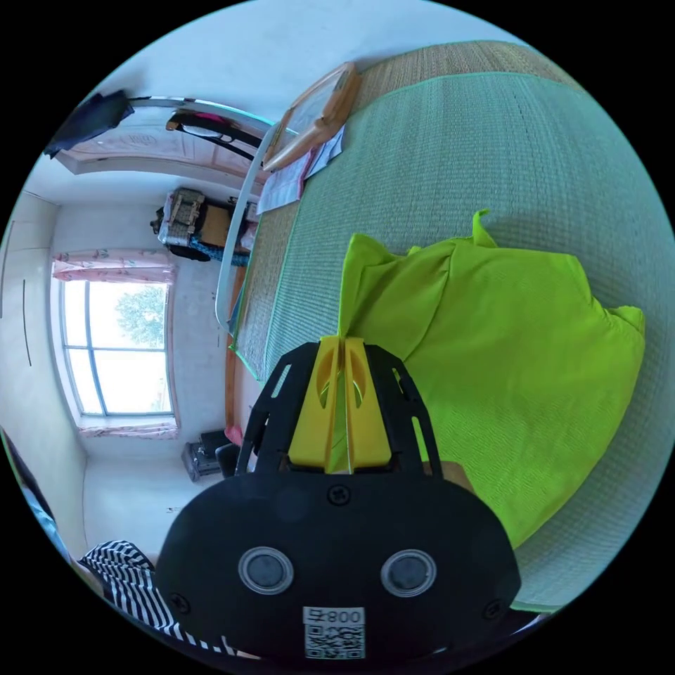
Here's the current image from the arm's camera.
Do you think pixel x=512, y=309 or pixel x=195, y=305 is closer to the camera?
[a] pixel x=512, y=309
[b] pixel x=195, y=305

[a] pixel x=512, y=309

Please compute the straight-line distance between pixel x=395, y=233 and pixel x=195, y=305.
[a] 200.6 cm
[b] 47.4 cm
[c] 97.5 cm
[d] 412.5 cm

[d] 412.5 cm

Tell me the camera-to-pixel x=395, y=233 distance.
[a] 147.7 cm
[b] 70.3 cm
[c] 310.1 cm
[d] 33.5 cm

[d] 33.5 cm

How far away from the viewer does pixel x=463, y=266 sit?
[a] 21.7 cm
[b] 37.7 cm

[a] 21.7 cm

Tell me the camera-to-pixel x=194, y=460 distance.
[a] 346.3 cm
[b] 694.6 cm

[a] 346.3 cm

